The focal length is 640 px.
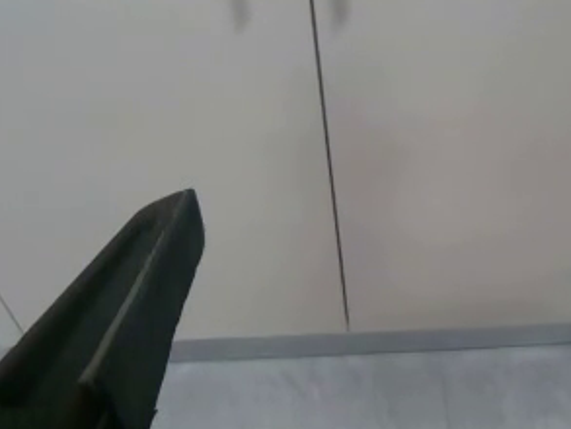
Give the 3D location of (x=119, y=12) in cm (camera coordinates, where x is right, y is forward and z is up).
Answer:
(-12.9, 54.5, 16.1)

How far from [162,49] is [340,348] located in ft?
1.619

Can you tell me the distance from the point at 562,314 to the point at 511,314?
0.065m

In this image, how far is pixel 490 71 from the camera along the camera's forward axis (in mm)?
552

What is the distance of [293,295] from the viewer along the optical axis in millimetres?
754

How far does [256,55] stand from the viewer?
0.560 m

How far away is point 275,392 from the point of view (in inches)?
34.40

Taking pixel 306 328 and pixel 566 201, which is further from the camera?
pixel 306 328

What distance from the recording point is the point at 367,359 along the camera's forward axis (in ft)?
2.910

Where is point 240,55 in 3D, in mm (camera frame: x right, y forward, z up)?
(-35, 561, 134)

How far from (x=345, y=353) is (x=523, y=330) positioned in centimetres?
25.1

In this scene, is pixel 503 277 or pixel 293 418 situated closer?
pixel 503 277

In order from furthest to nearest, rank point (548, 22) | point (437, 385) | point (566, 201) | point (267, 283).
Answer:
point (437, 385) > point (267, 283) > point (566, 201) > point (548, 22)

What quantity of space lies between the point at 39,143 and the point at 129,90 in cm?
10.7

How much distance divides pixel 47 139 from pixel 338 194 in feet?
0.892

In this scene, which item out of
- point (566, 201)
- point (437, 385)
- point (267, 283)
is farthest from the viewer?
point (437, 385)

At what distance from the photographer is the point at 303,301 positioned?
76.1cm

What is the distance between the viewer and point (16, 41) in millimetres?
569

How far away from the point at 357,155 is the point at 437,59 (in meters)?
0.122

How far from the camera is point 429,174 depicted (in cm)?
62.9

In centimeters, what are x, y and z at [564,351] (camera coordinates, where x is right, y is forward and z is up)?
(39.0, 84.2, -19.3)

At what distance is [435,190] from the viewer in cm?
64.2

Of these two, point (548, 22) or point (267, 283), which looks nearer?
point (548, 22)
